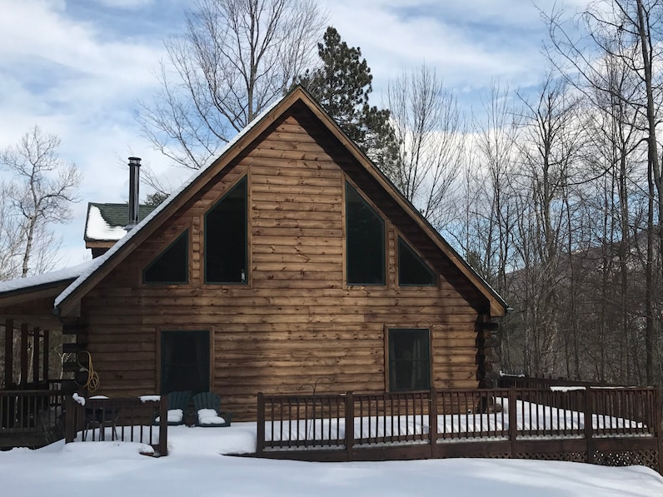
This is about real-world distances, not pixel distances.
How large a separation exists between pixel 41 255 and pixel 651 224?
104ft

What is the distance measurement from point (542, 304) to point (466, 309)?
16.3 meters

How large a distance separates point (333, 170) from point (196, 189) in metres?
3.02

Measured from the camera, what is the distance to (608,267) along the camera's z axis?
2458 cm

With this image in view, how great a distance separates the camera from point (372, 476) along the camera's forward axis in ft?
28.4

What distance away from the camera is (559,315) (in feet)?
96.7

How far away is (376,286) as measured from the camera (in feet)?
46.6

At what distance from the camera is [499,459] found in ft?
34.6

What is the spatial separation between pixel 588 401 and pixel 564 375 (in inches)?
881

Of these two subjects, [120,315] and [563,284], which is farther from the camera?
[563,284]

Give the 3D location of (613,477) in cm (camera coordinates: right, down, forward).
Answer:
(460, 373, 1002)

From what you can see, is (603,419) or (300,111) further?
(300,111)

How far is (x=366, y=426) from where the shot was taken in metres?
12.4

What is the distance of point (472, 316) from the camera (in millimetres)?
14389

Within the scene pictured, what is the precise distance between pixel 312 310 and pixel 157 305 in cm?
318

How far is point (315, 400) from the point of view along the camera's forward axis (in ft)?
35.3

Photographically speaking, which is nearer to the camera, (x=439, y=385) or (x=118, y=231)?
(x=439, y=385)

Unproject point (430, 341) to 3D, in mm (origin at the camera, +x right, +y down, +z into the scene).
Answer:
(2206, 2080, 14208)

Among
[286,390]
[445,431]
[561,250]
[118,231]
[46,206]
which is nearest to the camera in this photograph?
[445,431]

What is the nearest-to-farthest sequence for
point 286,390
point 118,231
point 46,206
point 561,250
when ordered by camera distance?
point 286,390 < point 118,231 < point 561,250 < point 46,206

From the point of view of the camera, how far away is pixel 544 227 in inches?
1153

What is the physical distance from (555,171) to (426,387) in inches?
688

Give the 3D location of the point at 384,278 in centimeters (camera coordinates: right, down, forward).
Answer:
(118, 67, 1426)
